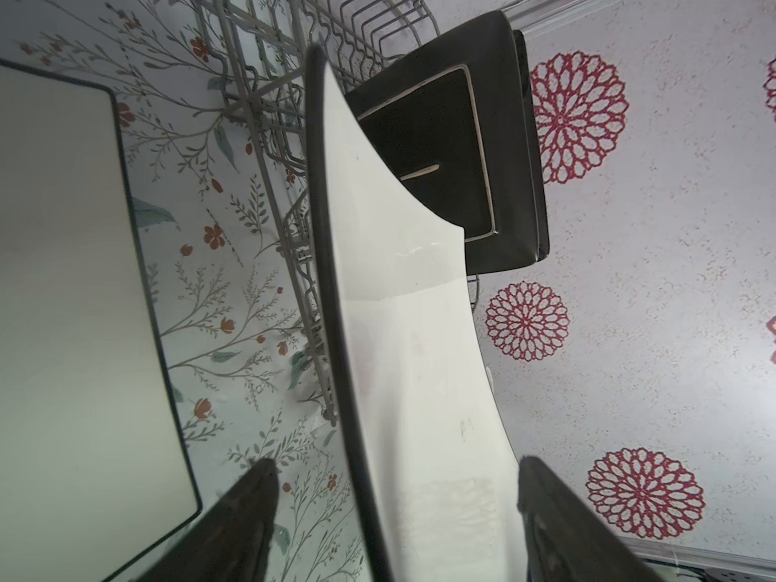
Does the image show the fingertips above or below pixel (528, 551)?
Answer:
Above
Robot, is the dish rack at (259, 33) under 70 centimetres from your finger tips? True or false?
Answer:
True
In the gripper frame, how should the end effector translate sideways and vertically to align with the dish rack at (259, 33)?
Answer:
Left: 12.3 centimetres, then up: 14.9 centimetres
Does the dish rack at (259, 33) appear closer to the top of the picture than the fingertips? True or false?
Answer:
True
